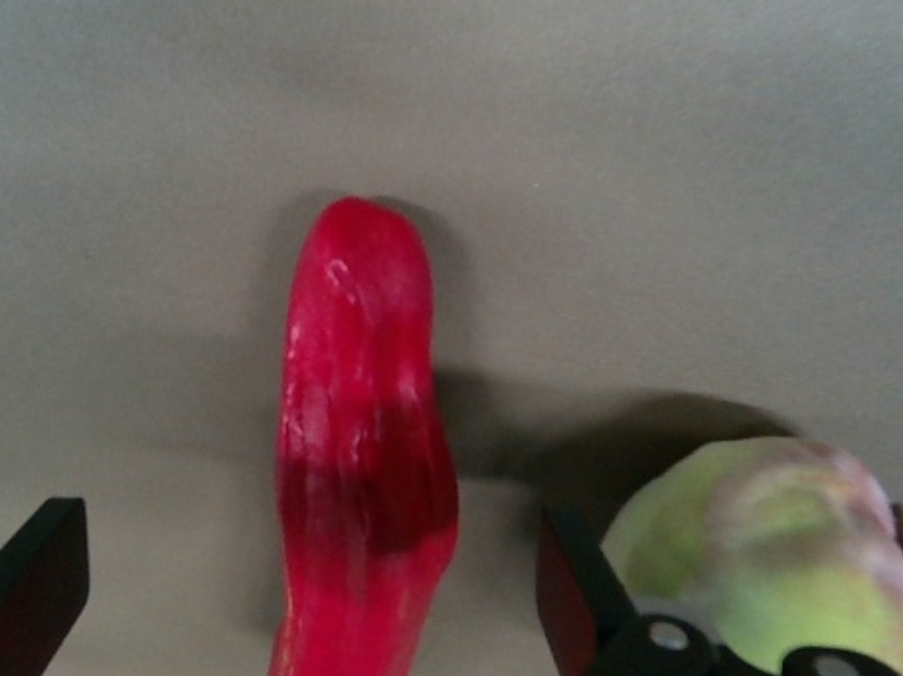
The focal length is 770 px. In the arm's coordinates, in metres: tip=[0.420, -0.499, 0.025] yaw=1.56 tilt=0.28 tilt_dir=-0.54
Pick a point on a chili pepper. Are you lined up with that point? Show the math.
Chili pepper: at (360, 457)
Spot straight below the gripper: (313, 549)
Error right in the picture: about 0.010 m
Error up in the picture: about 0.022 m
Picture right, in the arm's axes = (cos(yaw), sin(yaw)) = (cos(1.56), sin(1.56)) = (0.011, 1.000)
Picture up, in the arm's axes = (-sin(yaw), cos(yaw)) = (-1.000, 0.011)
Move = error right * picture right + error up * picture up = 0.010 * (0.011, 1.000) + 0.022 * (-1.000, 0.011) = (-0.022, 0.010) m
Target = tip + move = (0.420, -0.499) + (-0.022, 0.010) = (0.398, -0.489) m
Length of the move = sqrt((-0.022)^2 + 0.010^2) = 0.024 m
Lined up (within 0.02 m)? 0.024 >= 0.02, so no
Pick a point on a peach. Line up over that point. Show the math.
Peach: at (791, 556)
Spot straight below the gripper: (313, 549)
Error right in the picture: about 0.088 m
Error up in the picture: about 0.019 m
Picture right, in the arm's axes = (cos(yaw), sin(yaw)) = (cos(1.56), sin(1.56)) = (0.011, 1.000)
Picture up, in the arm's axes = (-sin(yaw), cos(yaw)) = (-1.000, 0.011)
Move = error right * picture right + error up * picture up = 0.088 * (0.011, 1.000) + 0.019 * (-1.000, 0.011) = (-0.018, 0.088) m
Target = tip + move = (0.420, -0.499) + (-0.018, 0.088) = (0.402, -0.411) m
Length of the move = sqrt((-0.018)^2 + 0.088^2) = 0.090 m
Lined up before moving (within 0.02 m)? 0.090 >= 0.02, so no
